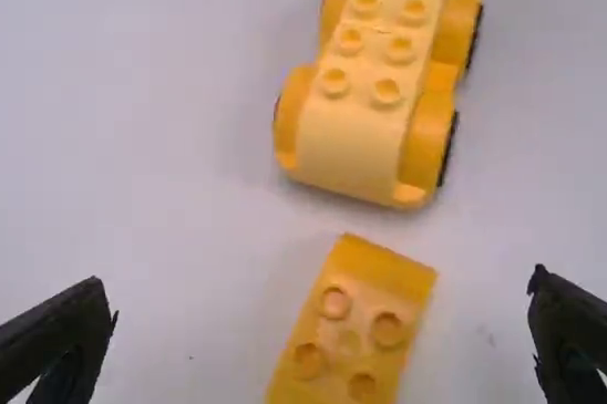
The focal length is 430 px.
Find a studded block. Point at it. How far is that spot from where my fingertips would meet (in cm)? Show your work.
Where the fingertips would meet: pixel (320, 299), depth: about 9.5 cm
Studded block: pixel (350, 331), depth: about 12.1 cm
Forward = object depth - fingertip depth = 12.1 - 9.5 = 2.6 cm
Right of the fingertips: about 0.9 cm
Down from the fingertips: about 1.9 cm
Total distance = sqrt(forward^2 + right^2 + down^2) = sqrt(2.6^2 + 0.9^2 + 1.9^2) = 3.3 cm
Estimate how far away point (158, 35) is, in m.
0.21
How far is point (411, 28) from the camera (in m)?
0.14
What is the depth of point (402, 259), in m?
0.13
